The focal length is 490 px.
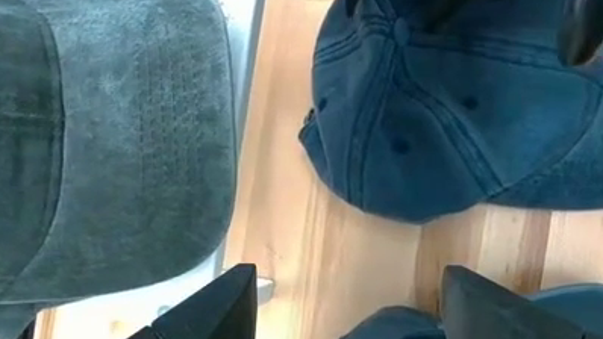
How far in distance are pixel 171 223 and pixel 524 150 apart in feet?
0.694

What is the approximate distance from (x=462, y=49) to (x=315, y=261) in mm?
183

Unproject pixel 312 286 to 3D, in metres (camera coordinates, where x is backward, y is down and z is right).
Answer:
(-0.374, 0.091, 0.009)

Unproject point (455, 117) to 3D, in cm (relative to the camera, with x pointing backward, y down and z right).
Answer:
(-30.4, -3.2, 9.5)

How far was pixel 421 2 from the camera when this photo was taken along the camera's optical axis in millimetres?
310

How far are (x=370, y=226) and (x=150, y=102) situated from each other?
0.205 meters

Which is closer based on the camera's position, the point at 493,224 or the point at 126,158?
the point at 126,158

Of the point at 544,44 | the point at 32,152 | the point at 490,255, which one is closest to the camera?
the point at 32,152

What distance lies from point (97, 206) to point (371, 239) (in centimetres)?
20.9

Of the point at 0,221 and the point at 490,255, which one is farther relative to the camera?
the point at 490,255

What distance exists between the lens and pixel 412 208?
32.0 cm

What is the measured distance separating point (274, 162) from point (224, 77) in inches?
7.05

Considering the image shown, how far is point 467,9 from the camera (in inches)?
12.34

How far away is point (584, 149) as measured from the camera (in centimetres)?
30.9

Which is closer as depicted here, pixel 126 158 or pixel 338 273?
pixel 126 158

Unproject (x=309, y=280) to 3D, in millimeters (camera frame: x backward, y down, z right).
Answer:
(-375, 87, 6)

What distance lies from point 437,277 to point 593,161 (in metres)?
0.128

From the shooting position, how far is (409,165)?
0.313 metres

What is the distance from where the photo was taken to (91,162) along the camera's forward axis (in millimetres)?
217

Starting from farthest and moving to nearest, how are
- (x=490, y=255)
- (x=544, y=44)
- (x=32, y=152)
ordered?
1. (x=490, y=255)
2. (x=544, y=44)
3. (x=32, y=152)

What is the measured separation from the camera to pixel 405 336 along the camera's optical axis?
0.913ft

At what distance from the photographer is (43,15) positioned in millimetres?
241

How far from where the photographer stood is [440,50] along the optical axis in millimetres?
323
